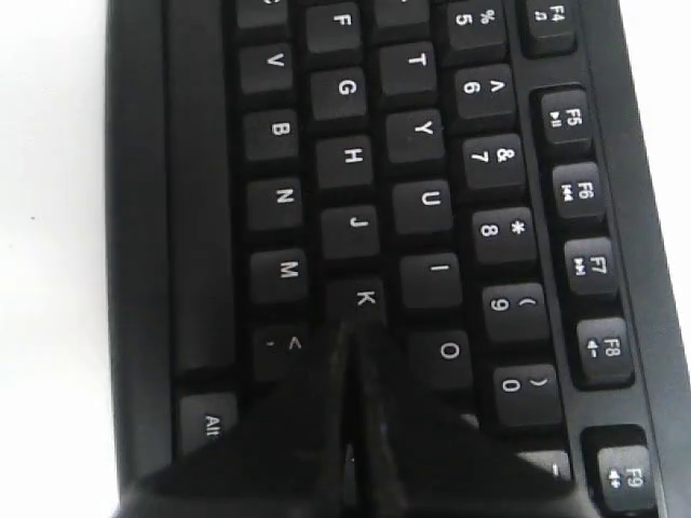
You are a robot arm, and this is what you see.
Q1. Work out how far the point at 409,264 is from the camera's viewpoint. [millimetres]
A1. 133 mm

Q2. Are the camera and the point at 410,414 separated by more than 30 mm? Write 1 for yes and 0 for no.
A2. 1

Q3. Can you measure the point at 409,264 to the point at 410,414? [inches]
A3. 2.4 in

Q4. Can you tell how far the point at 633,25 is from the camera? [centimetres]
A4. 15.2 cm

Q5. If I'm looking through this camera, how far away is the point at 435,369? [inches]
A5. 5.0 in

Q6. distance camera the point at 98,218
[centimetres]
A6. 16.2 cm

